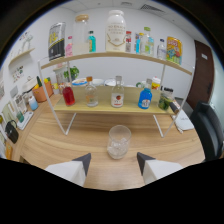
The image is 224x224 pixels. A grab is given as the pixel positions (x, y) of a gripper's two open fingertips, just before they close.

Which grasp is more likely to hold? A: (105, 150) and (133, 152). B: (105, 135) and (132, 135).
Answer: B

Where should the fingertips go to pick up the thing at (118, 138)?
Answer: [[105, 137], [133, 140]]

